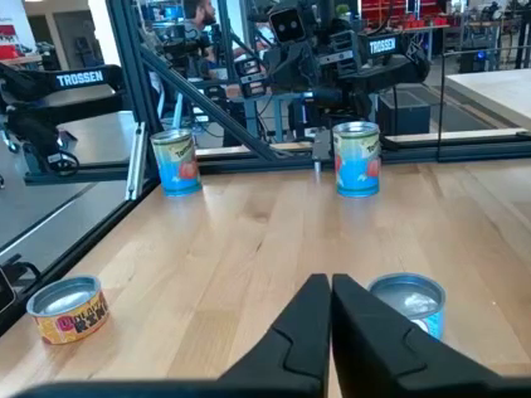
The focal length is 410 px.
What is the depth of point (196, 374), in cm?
32.3
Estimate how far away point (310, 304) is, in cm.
8.3
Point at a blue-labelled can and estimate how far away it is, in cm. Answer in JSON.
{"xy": [356, 145], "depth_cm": 58.3}
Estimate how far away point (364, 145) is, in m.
0.583
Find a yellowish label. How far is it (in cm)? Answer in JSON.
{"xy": [66, 328], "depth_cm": 36.8}
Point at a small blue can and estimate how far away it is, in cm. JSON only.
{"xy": [410, 291], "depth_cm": 35.0}
